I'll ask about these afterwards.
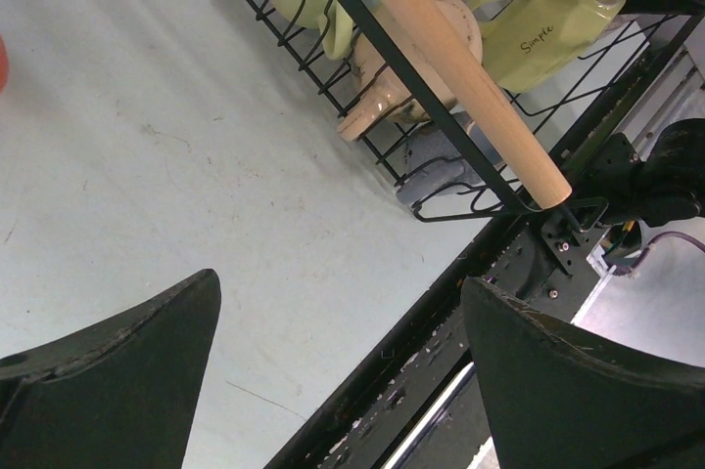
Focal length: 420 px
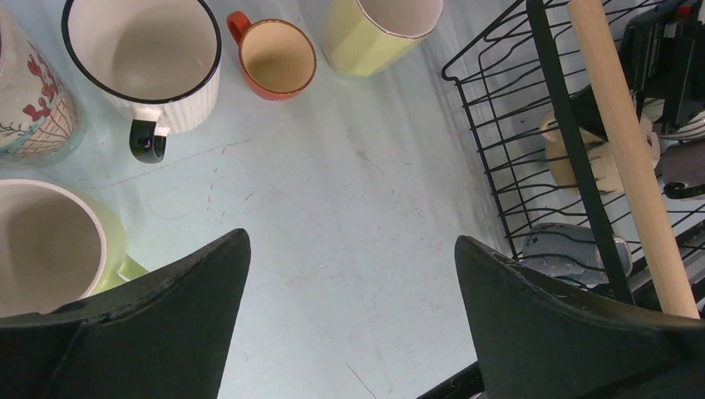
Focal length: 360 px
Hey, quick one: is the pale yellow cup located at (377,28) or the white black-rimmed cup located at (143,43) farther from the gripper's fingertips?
white black-rimmed cup
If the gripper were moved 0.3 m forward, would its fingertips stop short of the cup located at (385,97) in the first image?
no
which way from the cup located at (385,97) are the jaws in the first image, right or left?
left
